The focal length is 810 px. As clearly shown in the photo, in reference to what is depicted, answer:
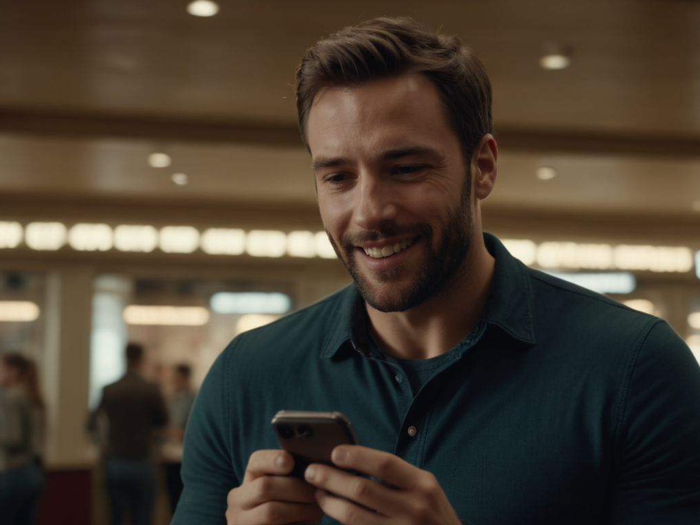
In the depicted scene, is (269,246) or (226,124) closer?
(226,124)

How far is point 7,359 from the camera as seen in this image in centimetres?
538

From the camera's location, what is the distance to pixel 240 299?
8083 mm

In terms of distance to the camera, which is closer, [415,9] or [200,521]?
[200,521]

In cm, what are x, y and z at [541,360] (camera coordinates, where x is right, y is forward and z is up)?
(27, 111, -14)

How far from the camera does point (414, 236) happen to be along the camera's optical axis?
1.11 m

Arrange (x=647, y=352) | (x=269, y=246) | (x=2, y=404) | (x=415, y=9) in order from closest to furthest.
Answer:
(x=647, y=352)
(x=415, y=9)
(x=2, y=404)
(x=269, y=246)

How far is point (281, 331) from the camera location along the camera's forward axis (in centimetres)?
132

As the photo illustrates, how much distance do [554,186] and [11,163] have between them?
4493mm

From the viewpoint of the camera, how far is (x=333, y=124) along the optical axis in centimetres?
114

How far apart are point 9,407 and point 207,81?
243 cm

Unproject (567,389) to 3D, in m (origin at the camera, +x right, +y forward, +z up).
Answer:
(0.29, 1.07, -0.17)

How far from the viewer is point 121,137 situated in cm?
547

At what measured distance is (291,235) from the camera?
7986 mm

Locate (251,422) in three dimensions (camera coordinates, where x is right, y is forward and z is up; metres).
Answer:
(-0.15, 1.23, -0.24)

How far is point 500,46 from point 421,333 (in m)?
3.19

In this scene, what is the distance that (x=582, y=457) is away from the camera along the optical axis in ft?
3.38

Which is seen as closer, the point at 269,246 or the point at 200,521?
the point at 200,521

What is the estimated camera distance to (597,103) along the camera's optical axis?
5.01 m

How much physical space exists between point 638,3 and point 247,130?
9.36 feet

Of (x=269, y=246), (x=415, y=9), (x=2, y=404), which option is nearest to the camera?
(x=415, y=9)

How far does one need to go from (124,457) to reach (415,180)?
4.91m

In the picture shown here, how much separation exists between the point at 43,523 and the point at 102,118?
136 inches
